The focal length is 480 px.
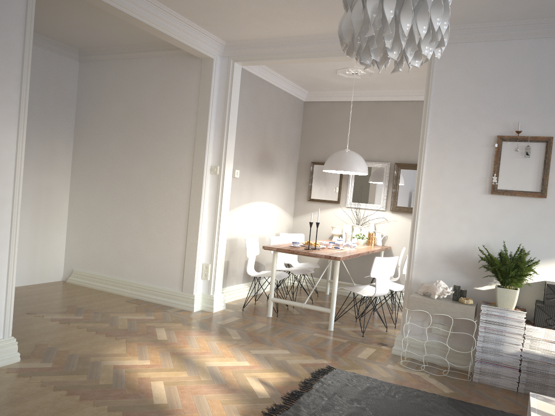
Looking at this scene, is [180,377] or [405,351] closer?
[180,377]

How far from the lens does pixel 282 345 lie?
412 cm

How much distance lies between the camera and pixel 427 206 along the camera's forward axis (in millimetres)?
4079

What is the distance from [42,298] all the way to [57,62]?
8.81 feet

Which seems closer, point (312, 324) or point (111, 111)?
point (312, 324)

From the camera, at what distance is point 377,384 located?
11.2 feet

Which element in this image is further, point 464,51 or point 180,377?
point 464,51

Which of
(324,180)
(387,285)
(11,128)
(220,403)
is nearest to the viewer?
(220,403)

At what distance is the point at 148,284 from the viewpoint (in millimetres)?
5294

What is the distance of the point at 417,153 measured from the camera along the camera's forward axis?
6203 millimetres

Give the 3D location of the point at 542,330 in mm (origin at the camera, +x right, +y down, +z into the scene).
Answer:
(1909, 828, 3457)

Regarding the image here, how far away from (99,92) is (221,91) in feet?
5.34

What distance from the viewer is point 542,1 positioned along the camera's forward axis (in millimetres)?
3343

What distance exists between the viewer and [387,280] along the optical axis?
15.6 ft

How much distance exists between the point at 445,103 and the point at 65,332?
367cm

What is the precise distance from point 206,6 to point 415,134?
131 inches

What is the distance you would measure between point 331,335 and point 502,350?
153 cm

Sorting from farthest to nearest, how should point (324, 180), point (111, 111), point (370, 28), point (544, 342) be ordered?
point (324, 180) → point (111, 111) → point (544, 342) → point (370, 28)

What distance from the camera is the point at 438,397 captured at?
328cm

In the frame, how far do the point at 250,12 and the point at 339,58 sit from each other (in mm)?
958

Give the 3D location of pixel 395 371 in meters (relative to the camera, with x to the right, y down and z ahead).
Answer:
(0.92, 1.21, 3.72)

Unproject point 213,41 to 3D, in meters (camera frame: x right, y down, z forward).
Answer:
(-0.63, -1.73, 4.79)

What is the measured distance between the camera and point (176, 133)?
513 centimetres
